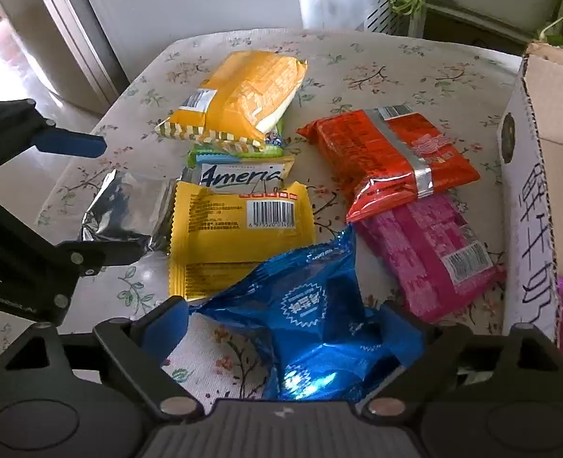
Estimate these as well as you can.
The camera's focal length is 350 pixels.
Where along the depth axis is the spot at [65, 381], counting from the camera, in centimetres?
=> Close to 5.7 cm.
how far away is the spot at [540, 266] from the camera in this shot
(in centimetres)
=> It's about 12.9 cm away.
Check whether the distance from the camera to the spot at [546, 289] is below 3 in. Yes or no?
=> no
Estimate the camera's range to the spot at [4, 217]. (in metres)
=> It's 0.135 m away.
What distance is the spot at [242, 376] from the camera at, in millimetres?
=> The spot at [242, 376] sits about 180 mm away.
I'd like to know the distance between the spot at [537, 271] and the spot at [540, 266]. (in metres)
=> Roughly 0.004 m.
